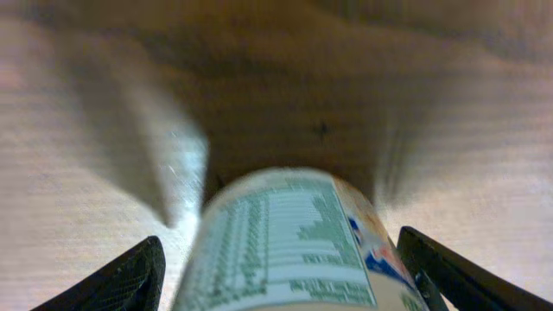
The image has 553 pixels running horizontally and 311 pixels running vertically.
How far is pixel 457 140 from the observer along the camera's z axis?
9.5cm

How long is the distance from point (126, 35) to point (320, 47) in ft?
0.166

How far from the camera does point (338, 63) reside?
0.257 ft

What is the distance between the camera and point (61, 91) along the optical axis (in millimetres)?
77

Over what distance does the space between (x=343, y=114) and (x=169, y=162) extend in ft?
0.189

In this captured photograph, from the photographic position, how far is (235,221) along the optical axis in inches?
2.91

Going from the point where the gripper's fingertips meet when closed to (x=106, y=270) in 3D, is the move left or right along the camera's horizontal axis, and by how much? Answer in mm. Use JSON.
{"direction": "left", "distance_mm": 42}

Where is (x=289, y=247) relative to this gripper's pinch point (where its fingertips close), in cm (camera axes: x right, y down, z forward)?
(0.3, -1.5, -3.4)

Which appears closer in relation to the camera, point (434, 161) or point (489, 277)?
point (489, 277)

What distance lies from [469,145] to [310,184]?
0.059 m

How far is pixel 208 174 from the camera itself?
3.71 inches

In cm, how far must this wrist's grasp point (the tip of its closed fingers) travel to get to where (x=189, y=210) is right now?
3.4

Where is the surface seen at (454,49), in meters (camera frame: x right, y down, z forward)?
(0.051, -0.030, 0.079)

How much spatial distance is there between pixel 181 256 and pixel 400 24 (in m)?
0.111

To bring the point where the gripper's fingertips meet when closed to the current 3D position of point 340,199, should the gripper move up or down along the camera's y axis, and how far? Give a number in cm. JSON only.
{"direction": "up", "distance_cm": 2.2}

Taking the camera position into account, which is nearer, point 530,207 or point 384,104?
point 384,104

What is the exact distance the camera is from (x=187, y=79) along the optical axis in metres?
0.078

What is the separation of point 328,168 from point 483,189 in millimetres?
63

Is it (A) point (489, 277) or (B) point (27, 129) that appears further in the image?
(B) point (27, 129)

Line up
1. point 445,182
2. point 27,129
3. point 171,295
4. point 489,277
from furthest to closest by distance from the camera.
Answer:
point 171,295
point 445,182
point 27,129
point 489,277

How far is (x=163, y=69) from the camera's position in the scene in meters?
0.076

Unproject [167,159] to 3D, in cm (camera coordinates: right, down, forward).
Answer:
(-3.4, 0.2, 9.0)

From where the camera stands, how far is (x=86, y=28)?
0.228ft

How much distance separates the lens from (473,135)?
0.094m

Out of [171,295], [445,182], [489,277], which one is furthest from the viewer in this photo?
[171,295]

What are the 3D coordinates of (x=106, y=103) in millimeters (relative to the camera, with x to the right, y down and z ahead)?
(-48, -15, 80)

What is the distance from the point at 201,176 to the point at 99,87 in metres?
0.039
